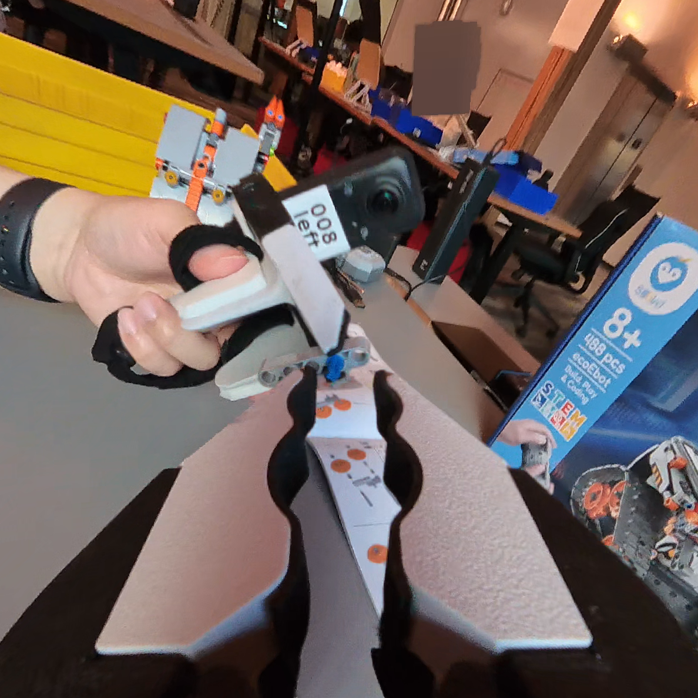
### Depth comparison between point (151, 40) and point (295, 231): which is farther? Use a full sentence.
Checking point (151, 40) against point (295, 231), the farther from the camera turns out to be point (151, 40).

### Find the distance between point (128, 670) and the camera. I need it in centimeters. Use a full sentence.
The distance from the camera to point (128, 670) comes out to 5.6 centimetres.

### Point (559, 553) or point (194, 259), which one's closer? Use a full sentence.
Checking point (194, 259) against point (559, 553), the one with less depth is point (559, 553).

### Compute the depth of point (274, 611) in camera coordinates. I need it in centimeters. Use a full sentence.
In this image, the depth of point (274, 611) is roughly 6.5 centimetres.

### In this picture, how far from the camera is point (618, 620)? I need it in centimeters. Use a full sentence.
From the viewpoint of this photo, point (618, 620) is 6.1 centimetres away.

